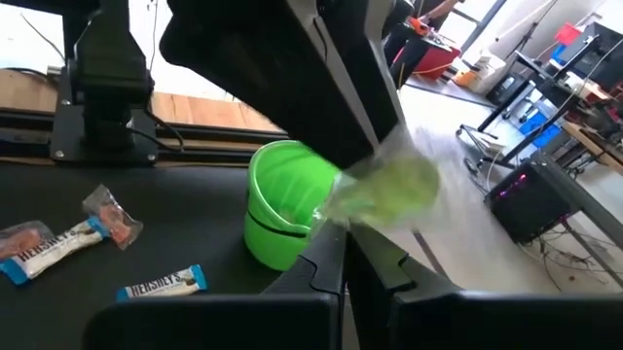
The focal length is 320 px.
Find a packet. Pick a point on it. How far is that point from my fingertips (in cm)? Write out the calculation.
Where the fingertips would meet: pixel (348, 228), depth ≈ 10.9 cm
Packet: pixel (100, 205), depth ≈ 38.0 cm
Forward = object depth − fingertip depth = 38.0 − 10.9 = 27.1 cm
Right of the fingertips ≈ -27.4 cm
Down from the fingertips ≈ 1.9 cm
Total distance = √(forward² + right² + down²) = √(27.1² + (-27.4)² + 1.9²) = 38.6 cm
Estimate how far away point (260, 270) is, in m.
0.44
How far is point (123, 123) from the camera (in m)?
0.43
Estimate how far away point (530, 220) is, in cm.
253.7
